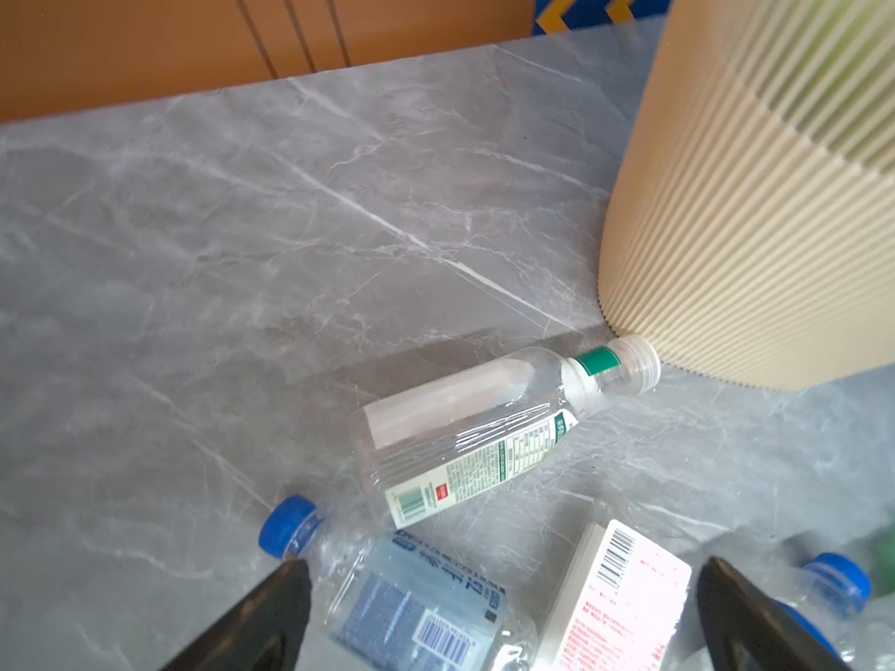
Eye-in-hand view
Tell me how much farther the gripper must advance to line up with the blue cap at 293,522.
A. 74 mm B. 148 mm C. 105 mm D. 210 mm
C. 105 mm
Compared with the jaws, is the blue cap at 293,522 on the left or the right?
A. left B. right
A. left
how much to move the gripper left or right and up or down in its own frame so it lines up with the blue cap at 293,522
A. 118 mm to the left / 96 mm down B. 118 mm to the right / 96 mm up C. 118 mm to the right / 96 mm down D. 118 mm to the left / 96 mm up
A. 118 mm to the left / 96 mm down
